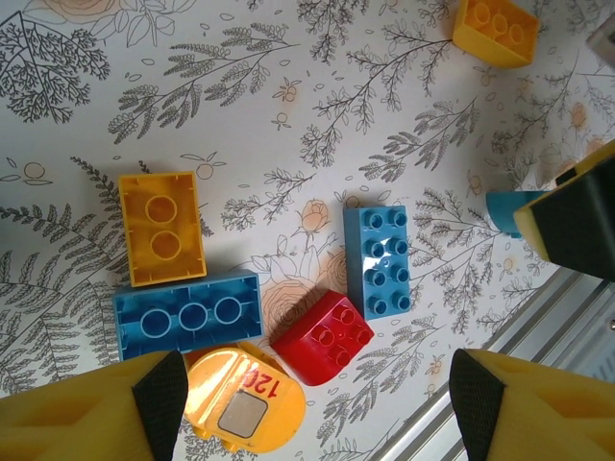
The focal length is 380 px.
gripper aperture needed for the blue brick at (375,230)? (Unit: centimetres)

roughly 3.5 centimetres

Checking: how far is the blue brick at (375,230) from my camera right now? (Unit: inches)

roughly 8.3 inches

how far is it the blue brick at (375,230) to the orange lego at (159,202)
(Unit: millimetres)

roughly 114 millimetres

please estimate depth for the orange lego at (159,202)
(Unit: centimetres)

roughly 16.5 centimetres

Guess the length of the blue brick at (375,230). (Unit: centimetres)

roughly 6.1 centimetres

